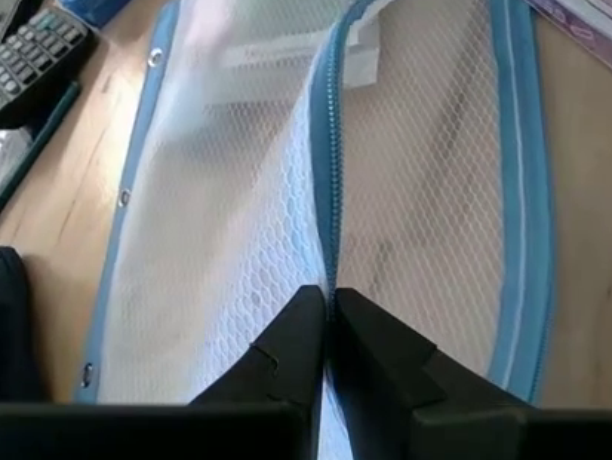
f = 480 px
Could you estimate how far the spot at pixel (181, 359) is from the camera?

Seen from the camera, the spot at pixel (181, 359) lies at a depth of 24.1 centimetres.

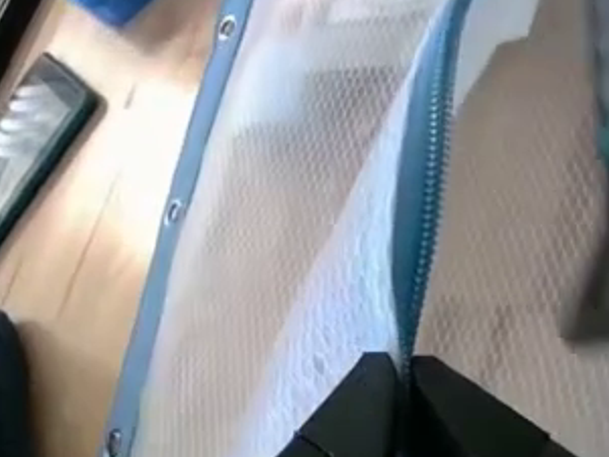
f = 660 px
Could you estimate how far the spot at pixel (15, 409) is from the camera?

Seen from the camera, the spot at pixel (15, 409) lies at a depth of 32.2 centimetres.

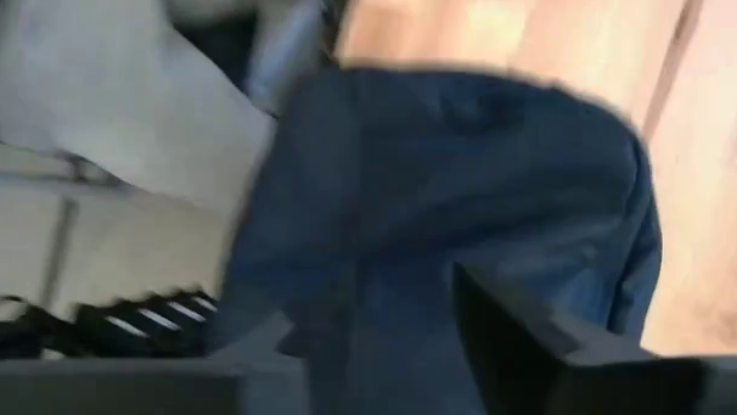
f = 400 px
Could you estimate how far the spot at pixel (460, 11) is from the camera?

Seen from the camera, the spot at pixel (460, 11) lies at a depth of 29.4 centimetres.

